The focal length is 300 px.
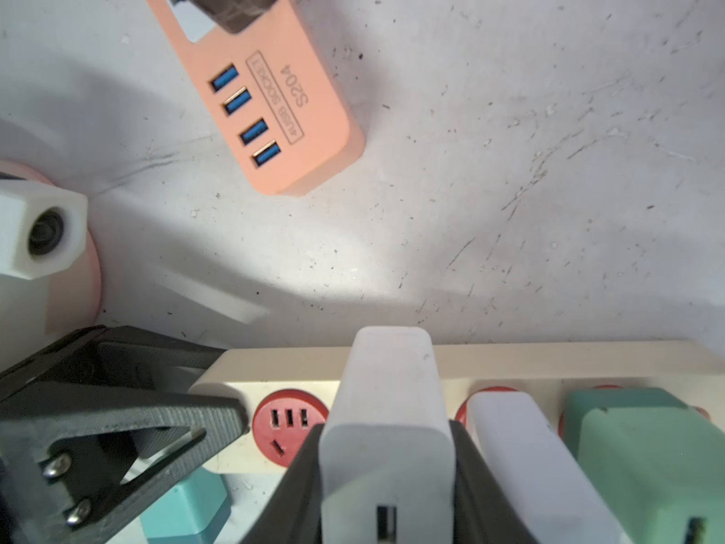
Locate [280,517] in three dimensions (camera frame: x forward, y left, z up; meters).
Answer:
(0.065, 0.016, -0.047)

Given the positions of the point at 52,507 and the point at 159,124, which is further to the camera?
the point at 159,124

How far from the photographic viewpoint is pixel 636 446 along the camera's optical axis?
3.71 inches

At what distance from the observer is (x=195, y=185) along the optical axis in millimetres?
167

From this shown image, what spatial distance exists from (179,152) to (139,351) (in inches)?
3.82

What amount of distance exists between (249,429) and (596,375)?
6.05 inches

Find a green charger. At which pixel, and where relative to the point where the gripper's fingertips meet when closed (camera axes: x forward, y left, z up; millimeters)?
(683,471), offset (-12, -87, -6)

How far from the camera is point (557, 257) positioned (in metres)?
0.144

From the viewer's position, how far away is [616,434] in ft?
0.328

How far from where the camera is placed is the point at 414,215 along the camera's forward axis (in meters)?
0.151

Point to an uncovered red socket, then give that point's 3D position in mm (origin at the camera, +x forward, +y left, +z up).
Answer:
[287,423], at (145, 34, -65)

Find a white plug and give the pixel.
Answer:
(387,400)

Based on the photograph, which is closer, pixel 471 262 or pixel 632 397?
pixel 632 397

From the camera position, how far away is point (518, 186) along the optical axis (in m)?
0.140

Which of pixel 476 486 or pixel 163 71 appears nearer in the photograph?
pixel 476 486

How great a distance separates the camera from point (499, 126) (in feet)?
0.447

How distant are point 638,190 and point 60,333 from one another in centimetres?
30.1

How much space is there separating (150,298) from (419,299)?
15.7cm

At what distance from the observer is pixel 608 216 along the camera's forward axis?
13.6cm

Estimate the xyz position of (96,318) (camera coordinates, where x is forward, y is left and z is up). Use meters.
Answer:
(0.197, 0.160, -0.026)
